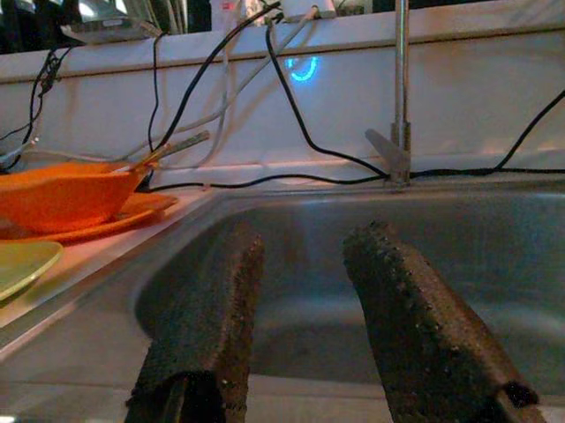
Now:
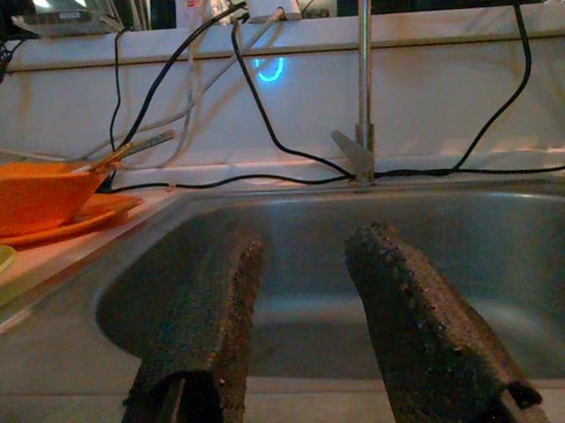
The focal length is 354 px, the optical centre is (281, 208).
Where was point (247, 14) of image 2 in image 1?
[281, 14]
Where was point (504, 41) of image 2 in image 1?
[554, 32]
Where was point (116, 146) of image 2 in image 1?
[154, 147]
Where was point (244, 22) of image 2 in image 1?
[278, 22]
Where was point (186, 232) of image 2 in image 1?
[220, 231]
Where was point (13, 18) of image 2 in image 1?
[62, 27]
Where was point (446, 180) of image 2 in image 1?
[487, 180]
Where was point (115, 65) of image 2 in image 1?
[153, 69]
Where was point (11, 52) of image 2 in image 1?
[59, 59]
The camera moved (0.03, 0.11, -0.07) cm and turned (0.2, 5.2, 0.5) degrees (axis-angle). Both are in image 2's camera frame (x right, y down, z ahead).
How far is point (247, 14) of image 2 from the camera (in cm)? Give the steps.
Match in image 1: (281, 14)
Lens distortion: small
With the camera's turn undone = (281, 14) rotated by (-0.2, -5.2, -0.5) degrees = (247, 15)
Parallax in y = 15 - 14 = 1 px, too small to triangulate
Depth ≈ 50.2 cm
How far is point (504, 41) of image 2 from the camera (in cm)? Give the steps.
Match in image 1: (554, 32)
Lens distortion: small
With the camera's turn undone = (554, 32) rotated by (-0.2, -5.2, -0.5) degrees = (504, 42)
Parallax in y = 42 - 41 = 1 px, too small to triangulate
Depth ≈ 49.7 cm
